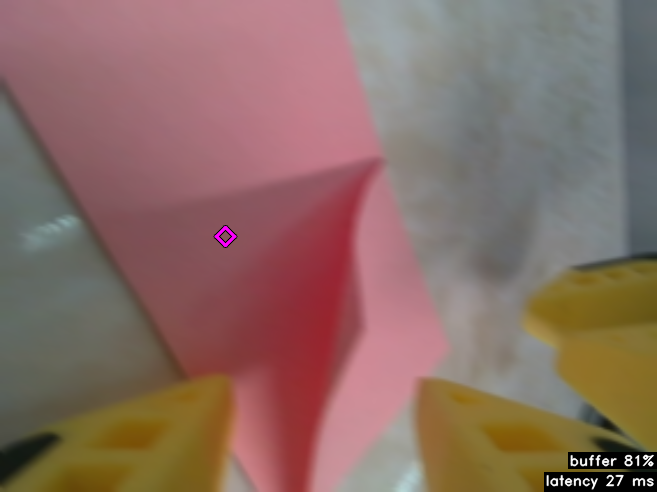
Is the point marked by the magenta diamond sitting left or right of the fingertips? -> left
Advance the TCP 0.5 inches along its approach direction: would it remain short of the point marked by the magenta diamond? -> Yes.
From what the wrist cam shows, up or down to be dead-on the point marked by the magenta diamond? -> up
